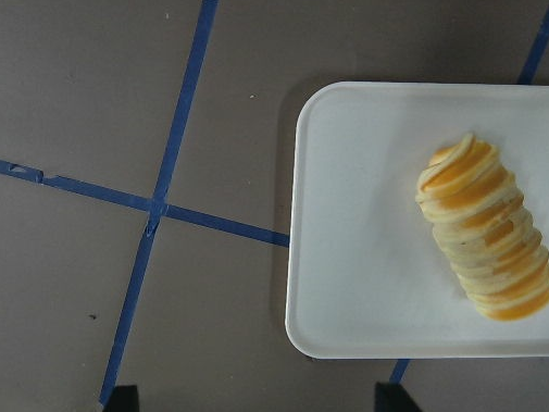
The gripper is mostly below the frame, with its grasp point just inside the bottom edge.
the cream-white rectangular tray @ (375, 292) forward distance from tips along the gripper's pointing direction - 0.248 metres
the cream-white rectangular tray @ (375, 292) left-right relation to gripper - right
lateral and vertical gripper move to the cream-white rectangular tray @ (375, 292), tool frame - 0.115 metres right; 0.027 metres down
